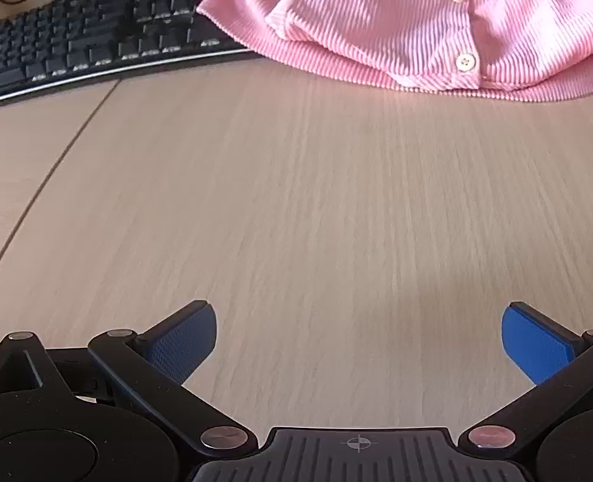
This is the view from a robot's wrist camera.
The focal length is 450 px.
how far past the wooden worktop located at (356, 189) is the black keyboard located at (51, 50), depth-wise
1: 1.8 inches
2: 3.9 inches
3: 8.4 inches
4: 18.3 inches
2
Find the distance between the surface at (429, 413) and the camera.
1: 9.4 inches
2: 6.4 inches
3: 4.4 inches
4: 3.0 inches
2
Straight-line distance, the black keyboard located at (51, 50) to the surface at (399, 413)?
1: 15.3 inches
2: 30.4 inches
1
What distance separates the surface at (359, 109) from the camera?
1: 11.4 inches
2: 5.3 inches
1
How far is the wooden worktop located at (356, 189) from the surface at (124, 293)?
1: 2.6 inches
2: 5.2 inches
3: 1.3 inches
2
